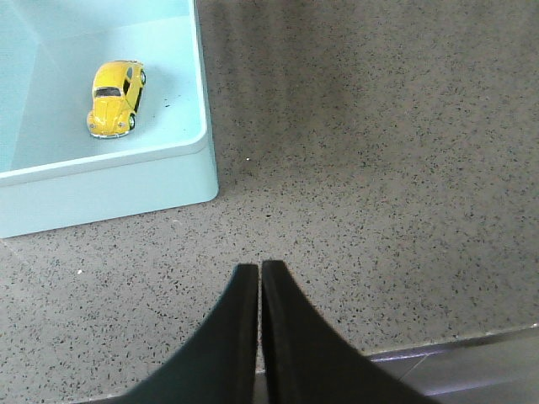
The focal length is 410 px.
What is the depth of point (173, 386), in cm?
6.2
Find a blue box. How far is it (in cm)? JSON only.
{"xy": [64, 177], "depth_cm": 32.6}
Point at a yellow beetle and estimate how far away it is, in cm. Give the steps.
Pixel: (120, 79)
Opposite edges: (109, 137), (123, 60)
Size in pixels = sqrt((123 - 109)**2 + (137 - 60)**2) = 78 px
Actual size ~ 8.9 cm
Depth = focal length * actual size / size in pixels = 410 * 8.9 / 78 = 46.8 cm
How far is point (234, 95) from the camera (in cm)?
48.0
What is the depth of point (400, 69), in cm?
47.7
